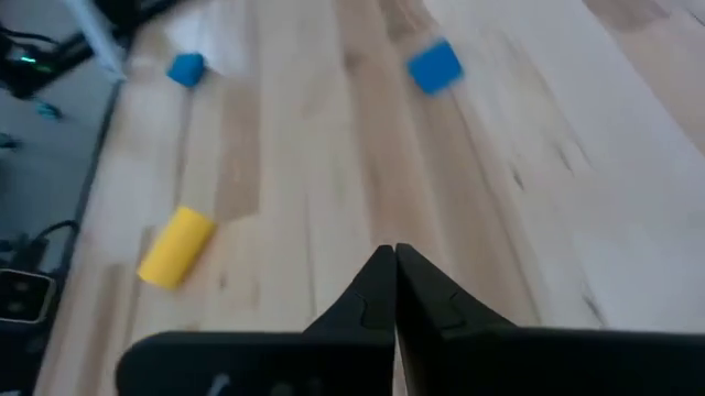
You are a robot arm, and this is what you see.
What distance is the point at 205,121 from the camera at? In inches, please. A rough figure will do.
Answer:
~15 in
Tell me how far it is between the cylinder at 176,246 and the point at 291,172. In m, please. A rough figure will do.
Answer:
~0.10 m
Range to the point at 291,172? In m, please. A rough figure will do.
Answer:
~0.29 m
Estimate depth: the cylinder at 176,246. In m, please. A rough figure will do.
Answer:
~0.27 m
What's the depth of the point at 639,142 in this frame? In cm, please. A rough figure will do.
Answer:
~19 cm
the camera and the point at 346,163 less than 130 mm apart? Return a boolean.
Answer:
False
